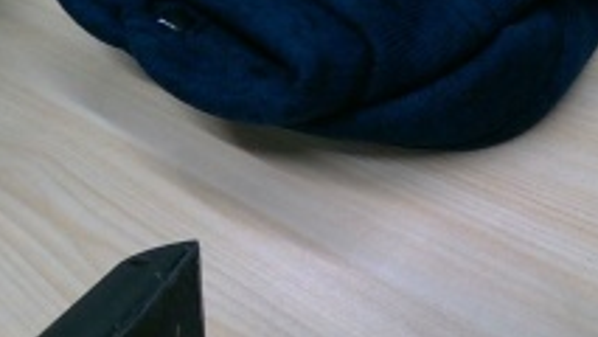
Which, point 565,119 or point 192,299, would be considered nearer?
point 192,299

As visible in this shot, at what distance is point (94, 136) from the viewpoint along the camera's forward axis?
23.8 cm

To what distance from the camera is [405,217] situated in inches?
6.87

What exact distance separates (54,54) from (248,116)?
143mm

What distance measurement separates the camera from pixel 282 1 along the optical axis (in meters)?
0.197

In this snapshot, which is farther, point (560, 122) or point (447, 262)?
point (560, 122)

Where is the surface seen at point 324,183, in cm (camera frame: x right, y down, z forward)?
(0.8, 0.5, 19.2)

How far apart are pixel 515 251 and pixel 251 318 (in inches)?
2.86

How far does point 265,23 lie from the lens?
0.620 ft

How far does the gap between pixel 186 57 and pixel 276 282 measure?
0.265 ft

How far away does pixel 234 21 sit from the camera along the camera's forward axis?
20.0cm

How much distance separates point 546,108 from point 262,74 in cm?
8.8

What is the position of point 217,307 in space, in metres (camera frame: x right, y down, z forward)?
(-0.022, 0.038, 0.167)

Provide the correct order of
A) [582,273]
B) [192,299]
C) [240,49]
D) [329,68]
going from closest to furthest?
[192,299] → [582,273] → [329,68] → [240,49]

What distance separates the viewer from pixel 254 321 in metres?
0.161

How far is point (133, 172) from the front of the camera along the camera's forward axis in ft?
0.711

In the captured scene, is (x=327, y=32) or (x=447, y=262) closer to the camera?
(x=447, y=262)

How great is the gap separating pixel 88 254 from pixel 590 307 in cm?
14.6

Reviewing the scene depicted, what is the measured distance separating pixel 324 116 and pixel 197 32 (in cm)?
5.6

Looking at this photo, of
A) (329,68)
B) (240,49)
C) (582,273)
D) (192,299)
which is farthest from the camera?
(240,49)

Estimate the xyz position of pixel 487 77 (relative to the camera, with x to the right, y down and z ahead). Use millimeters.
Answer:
(54, -26, 173)

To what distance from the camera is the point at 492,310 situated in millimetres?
146

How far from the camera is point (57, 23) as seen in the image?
0.310 m
